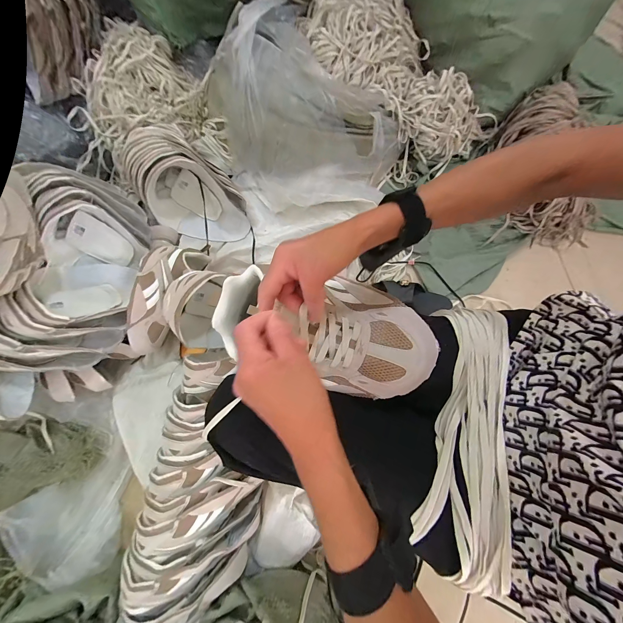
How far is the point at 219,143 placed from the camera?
0.780m

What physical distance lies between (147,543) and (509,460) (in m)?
0.565

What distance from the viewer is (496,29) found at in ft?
2.028

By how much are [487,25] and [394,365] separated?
0.860m

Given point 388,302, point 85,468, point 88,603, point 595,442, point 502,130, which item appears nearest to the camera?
point 595,442

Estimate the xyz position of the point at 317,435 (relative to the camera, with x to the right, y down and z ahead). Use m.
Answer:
(0.004, 0.089, 0.192)

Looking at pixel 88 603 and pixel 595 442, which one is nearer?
pixel 595 442

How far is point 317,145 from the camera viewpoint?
0.677 metres

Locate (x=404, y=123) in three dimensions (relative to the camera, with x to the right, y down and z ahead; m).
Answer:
(0.245, -0.497, 0.705)

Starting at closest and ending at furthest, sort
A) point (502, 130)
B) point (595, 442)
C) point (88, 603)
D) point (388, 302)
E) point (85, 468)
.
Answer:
1. point (595, 442)
2. point (388, 302)
3. point (88, 603)
4. point (85, 468)
5. point (502, 130)

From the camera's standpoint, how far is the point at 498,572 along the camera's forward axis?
0.873 ft

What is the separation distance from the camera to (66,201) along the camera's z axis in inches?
21.72

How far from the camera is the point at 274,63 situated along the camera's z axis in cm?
62.4

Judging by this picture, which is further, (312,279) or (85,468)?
(85,468)

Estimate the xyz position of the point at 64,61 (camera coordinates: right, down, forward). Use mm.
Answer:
(-635, -645, 685)

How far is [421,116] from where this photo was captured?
695mm

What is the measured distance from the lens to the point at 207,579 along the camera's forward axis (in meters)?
0.480

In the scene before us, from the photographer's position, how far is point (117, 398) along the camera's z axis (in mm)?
635

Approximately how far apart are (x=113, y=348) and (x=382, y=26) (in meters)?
1.030

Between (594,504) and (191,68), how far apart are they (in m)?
1.232

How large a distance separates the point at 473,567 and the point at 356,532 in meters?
0.203

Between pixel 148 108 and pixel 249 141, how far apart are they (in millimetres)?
279

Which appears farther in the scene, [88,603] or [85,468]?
[85,468]
